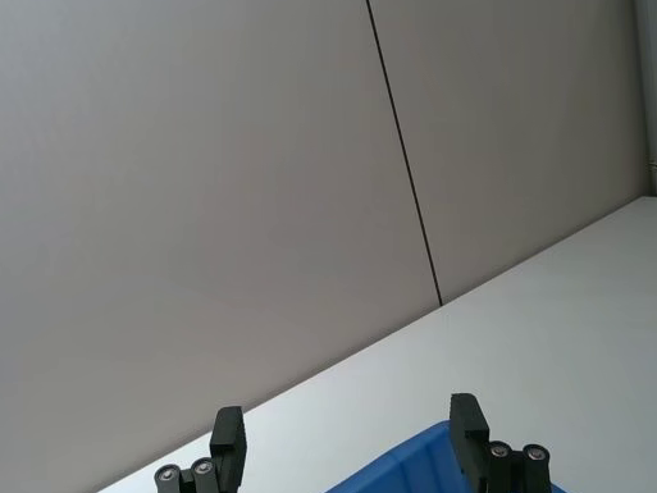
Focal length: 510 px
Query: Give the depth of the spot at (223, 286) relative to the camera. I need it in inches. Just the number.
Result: 20.3
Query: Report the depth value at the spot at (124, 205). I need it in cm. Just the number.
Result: 46.2
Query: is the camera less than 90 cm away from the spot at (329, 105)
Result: Yes
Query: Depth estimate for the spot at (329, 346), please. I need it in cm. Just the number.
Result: 58.5
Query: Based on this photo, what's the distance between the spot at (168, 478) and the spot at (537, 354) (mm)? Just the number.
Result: 437
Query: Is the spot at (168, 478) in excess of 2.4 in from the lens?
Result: Yes
